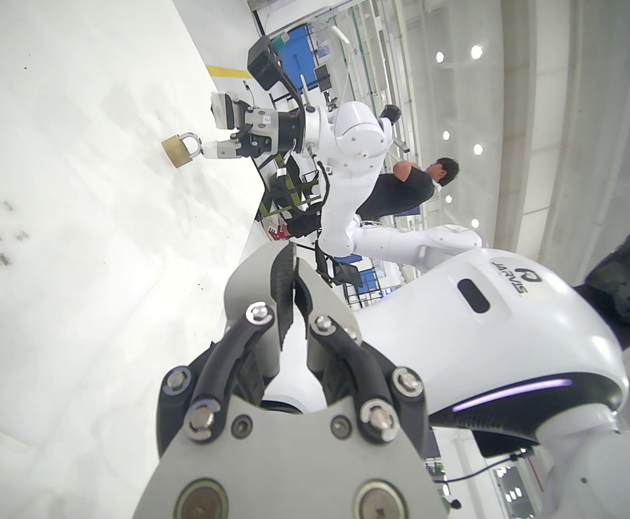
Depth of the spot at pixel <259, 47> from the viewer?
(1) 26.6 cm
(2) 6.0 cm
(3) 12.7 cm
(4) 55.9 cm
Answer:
(1)
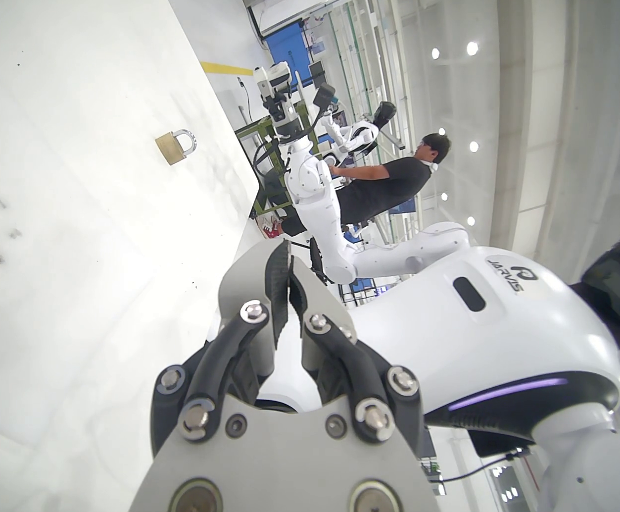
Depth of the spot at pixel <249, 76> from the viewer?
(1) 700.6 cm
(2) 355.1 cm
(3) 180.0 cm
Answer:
(2)
